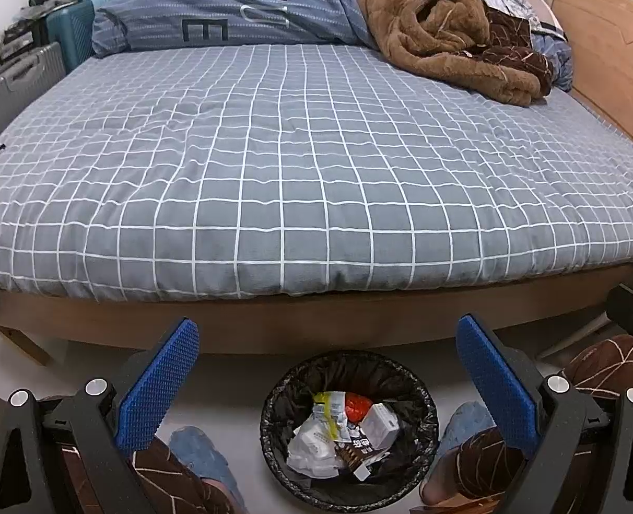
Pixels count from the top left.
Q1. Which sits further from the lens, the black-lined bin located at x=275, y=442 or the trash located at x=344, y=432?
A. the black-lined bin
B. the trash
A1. B. the trash

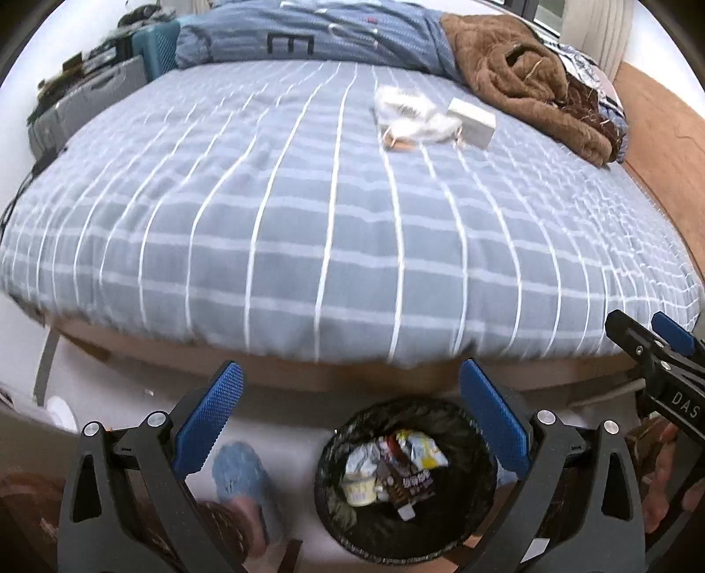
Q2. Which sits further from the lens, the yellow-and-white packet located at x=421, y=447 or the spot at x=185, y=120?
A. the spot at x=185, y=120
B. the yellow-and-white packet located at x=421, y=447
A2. B. the yellow-and-white packet located at x=421, y=447

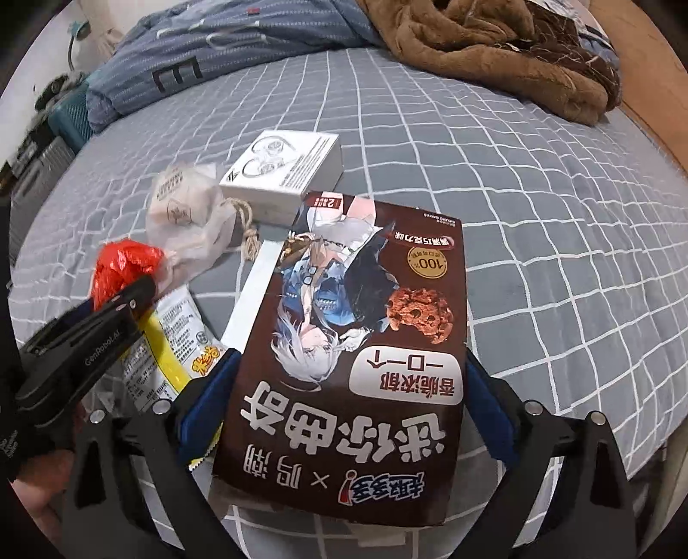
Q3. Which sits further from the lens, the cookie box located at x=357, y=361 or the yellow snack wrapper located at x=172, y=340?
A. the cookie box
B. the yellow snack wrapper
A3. B. the yellow snack wrapper

